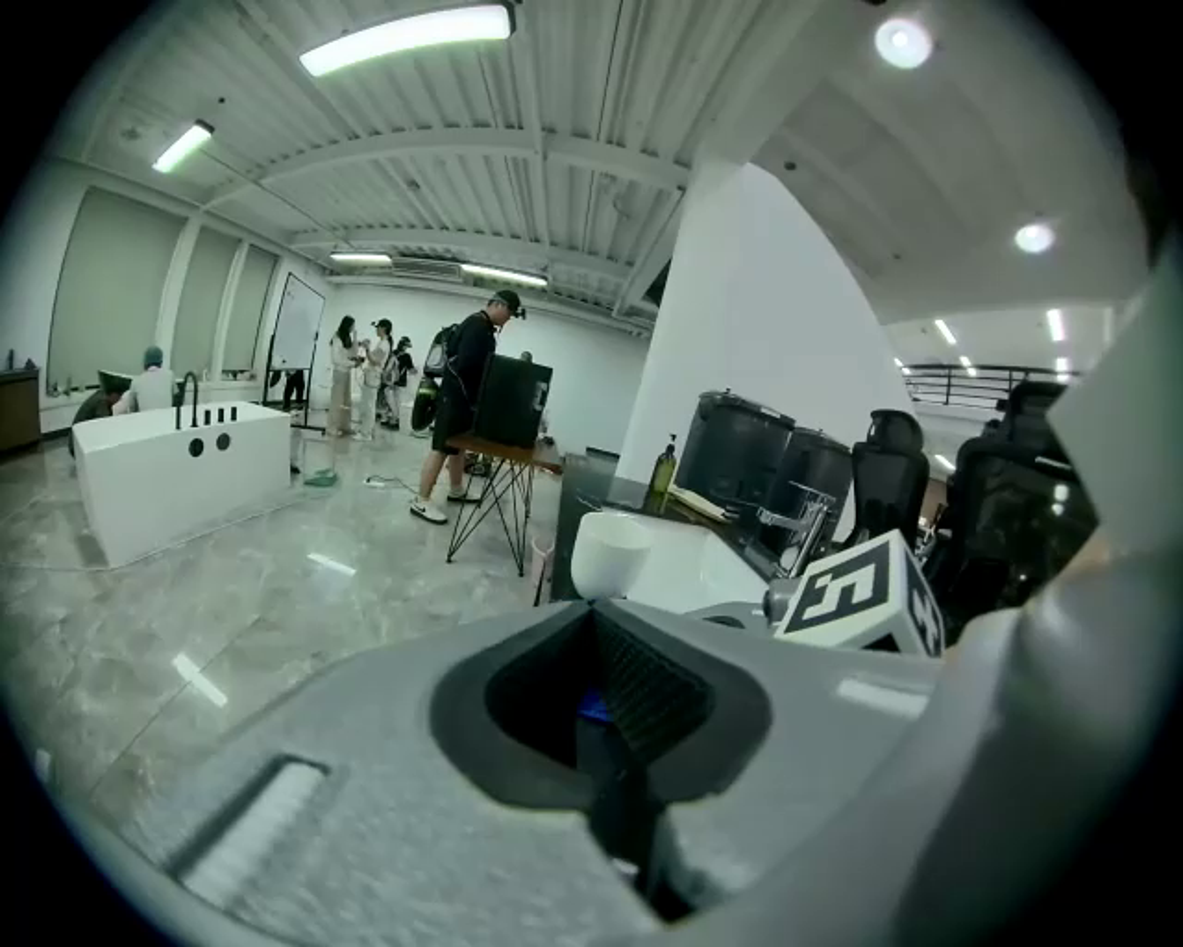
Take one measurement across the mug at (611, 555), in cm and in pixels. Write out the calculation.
Real size ≈ 8.1 cm
Edge pixels: (572, 555), (647, 555)
Size in the image = 647 - 572 = 75 px
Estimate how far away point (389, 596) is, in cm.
117.4
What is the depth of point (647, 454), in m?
1.377
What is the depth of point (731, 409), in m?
1.489
